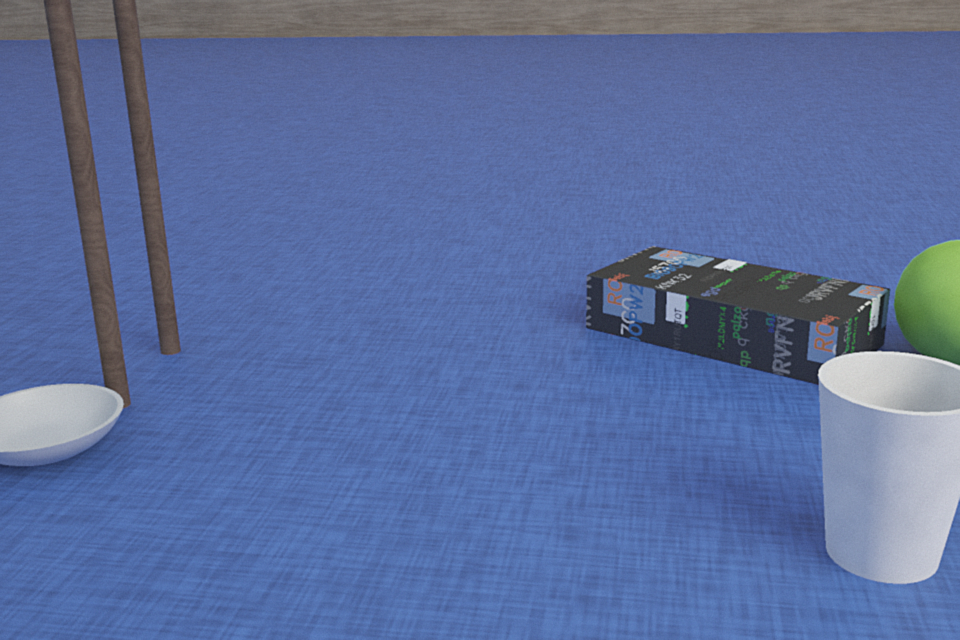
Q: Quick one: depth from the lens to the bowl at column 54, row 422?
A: Around 604 mm.
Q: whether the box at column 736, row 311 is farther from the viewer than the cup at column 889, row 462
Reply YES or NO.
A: YES.
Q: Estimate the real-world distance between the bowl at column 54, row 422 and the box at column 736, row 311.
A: Around 417 mm.
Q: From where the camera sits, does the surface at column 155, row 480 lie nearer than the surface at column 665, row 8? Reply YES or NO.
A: YES.
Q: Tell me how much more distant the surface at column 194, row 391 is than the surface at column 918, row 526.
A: Around 223 mm.
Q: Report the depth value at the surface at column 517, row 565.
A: Around 462 mm.
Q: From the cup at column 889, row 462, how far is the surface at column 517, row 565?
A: Around 162 mm.
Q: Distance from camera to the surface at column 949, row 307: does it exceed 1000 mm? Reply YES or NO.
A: NO.
